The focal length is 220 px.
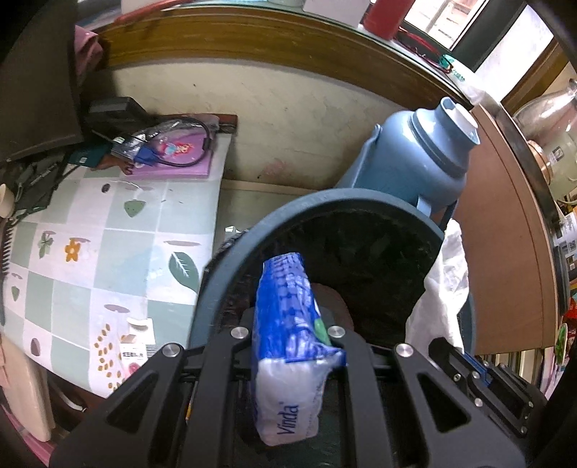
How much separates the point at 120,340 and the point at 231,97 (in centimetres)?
42.2

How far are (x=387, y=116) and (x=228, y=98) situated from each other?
0.971 ft

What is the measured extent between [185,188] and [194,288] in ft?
0.521

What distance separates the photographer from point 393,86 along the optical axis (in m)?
0.275

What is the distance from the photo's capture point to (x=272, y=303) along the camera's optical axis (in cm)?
8.0

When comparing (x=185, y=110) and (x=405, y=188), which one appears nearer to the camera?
(x=405, y=188)

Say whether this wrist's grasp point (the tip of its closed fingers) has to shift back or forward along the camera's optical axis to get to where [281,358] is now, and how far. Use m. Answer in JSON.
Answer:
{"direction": "back", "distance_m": 0.071}

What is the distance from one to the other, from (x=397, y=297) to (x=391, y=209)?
0.140 metres

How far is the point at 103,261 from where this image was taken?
9.79 inches

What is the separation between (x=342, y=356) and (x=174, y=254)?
0.280 meters

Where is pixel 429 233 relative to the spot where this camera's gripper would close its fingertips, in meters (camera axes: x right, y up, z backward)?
(0.141, 0.036, -0.055)

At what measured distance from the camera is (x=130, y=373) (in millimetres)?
202

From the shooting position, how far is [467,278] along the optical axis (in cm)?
13.4

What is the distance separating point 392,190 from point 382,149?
54 millimetres

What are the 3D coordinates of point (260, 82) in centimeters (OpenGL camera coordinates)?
(-4.3, 24.9, -29.9)

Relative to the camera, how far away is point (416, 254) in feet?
0.682

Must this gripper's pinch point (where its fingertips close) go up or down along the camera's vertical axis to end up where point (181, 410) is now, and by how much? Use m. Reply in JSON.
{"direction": "down", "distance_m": 0.024}

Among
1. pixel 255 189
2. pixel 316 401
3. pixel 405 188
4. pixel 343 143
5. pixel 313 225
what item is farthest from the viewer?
pixel 255 189

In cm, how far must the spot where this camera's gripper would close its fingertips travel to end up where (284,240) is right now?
4.9

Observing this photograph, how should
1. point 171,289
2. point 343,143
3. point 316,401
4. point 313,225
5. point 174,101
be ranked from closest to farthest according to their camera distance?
point 316,401 < point 313,225 < point 171,289 < point 174,101 < point 343,143

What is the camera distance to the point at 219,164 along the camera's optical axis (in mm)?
346

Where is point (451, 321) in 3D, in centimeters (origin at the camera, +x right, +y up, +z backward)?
(11.8, -6.2, -11.7)

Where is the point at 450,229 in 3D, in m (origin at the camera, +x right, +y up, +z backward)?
(0.098, 0.003, -0.106)

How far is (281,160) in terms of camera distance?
485 millimetres

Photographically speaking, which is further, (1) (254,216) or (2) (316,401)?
(1) (254,216)

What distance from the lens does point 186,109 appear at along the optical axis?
1.095 ft
